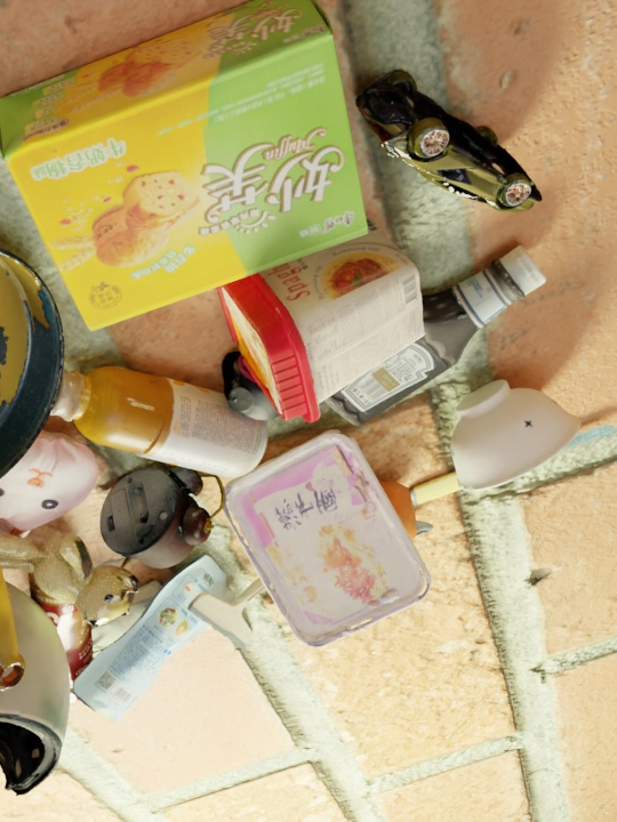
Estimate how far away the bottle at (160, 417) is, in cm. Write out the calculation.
Opposite edges: (59, 388), (267, 447)
Actual size ≈ 17.5 cm
Apparent size = √((267 − 59)² + (447 − 388)²) = 216 px
Focal length ≈ 1050 px
Depth = focal length × actual size ÷ apparent size = 1050 × 17.5 ÷ 216 = 85.1 cm
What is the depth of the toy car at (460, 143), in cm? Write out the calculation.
Opposite edges: (362, 90), (533, 206)
Actual size ≈ 13.9 cm
Apparent size = √((533 − 362)² + (206 − 90)²) = 207 px
Depth = focal length × actual size ÷ apparent size = 1050 × 13.9 ÷ 207 = 70.5 cm
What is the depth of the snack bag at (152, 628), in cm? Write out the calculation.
Opposite edges: (219, 567), (89, 707)
Actual size ≈ 19.5 cm
Apparent size = √((219 − 89)² + (707 − 567)²) = 191 px
Depth = focal length × actual size ÷ apparent size = 1050 × 19.5 ÷ 191 = 107.2 cm
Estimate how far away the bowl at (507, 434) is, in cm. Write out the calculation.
Opposite edges: (453, 430), (579, 429)
Actual size ≈ 11.2 cm
Apparent size = √((579 − 453)² + (430 − 429)²) = 126 px
Depth = focal length × actual size ÷ apparent size = 1050 × 11.2 ÷ 126 = 93.3 cm
